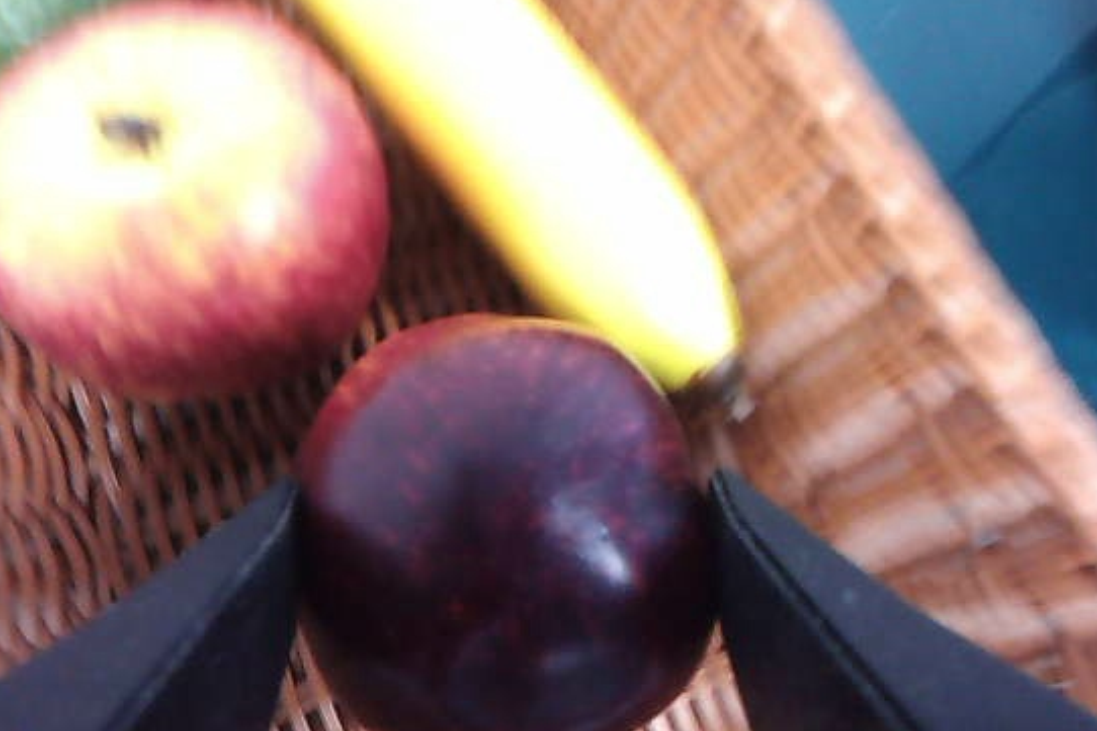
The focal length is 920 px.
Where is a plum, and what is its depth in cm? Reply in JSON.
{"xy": [496, 563], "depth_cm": 9.8}
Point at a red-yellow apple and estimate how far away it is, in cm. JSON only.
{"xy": [171, 191], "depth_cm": 13.9}
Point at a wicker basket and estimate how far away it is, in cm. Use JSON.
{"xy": [859, 260], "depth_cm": 15.9}
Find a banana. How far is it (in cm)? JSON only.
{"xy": [456, 55], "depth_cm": 17.5}
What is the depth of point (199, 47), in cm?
14.9
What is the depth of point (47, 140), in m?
0.141
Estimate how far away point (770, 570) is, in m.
0.095
